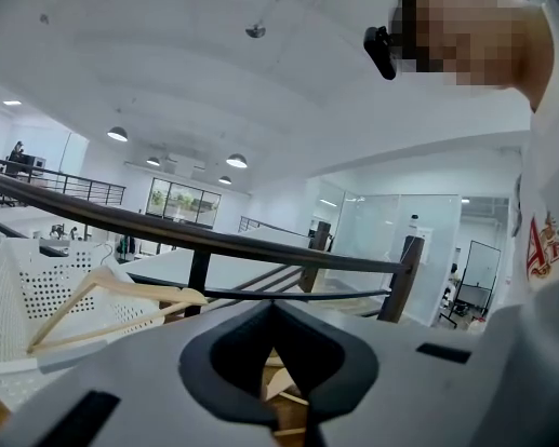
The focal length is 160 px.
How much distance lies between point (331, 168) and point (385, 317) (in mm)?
2245

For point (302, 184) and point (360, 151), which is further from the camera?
point (302, 184)

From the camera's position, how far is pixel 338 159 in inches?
92.99

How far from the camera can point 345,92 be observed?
234.8 centimetres

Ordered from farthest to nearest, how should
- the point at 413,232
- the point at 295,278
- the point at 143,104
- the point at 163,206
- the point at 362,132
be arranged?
1. the point at 163,206
2. the point at 143,104
3. the point at 295,278
4. the point at 362,132
5. the point at 413,232

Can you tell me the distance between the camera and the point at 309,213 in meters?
3.674

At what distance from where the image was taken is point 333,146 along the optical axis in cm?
252.7

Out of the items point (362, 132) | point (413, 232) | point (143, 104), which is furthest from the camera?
point (143, 104)

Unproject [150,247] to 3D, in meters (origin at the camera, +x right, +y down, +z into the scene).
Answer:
(-6.031, 1.164, 6.440)

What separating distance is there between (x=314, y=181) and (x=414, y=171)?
7.341ft

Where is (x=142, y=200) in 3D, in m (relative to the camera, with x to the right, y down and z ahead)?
(-5.563, -0.947, 5.414)

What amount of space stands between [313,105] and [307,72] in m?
0.811

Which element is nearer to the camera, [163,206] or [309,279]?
[309,279]

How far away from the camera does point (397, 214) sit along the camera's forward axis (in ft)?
10.448

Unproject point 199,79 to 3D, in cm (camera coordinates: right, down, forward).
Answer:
(-161.5, -299.7, 250.4)

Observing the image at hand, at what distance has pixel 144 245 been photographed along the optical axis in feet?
20.565

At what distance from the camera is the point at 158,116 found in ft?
11.951

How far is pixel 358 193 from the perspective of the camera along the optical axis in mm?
4181

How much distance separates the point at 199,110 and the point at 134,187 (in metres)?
4.314

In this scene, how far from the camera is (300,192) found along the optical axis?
3.781m

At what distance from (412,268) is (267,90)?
370.8cm

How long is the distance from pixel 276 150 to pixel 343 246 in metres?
3.576
